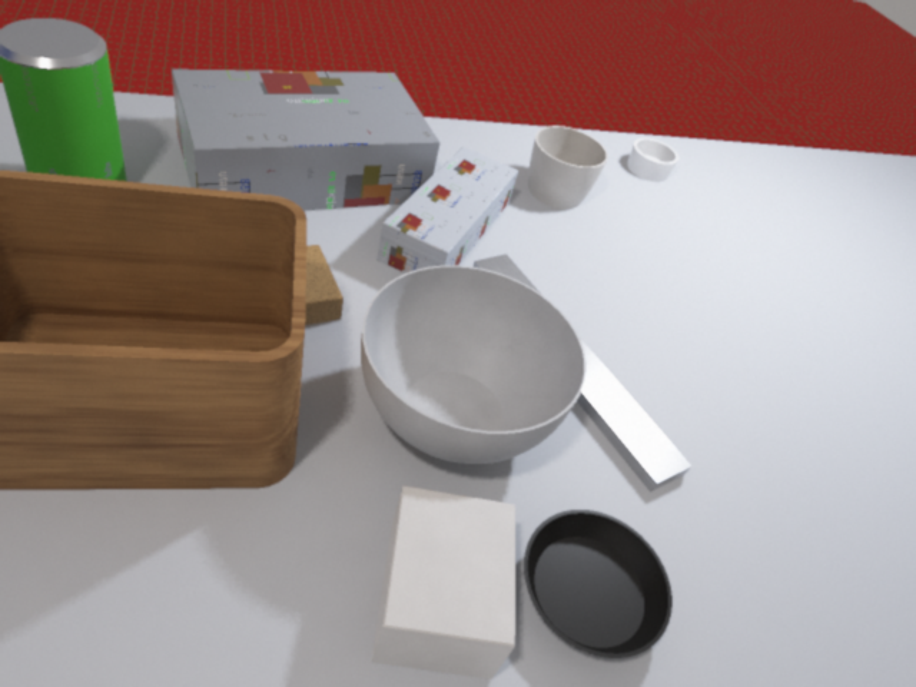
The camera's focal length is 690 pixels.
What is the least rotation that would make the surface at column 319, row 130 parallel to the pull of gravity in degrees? Roughly 90 deg.
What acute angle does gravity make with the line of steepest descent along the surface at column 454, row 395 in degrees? Roughly 90 deg.
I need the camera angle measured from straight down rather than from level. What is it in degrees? Roughly 46 deg.
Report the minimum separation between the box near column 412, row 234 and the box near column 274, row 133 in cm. Roughly 0.4 centimeters.
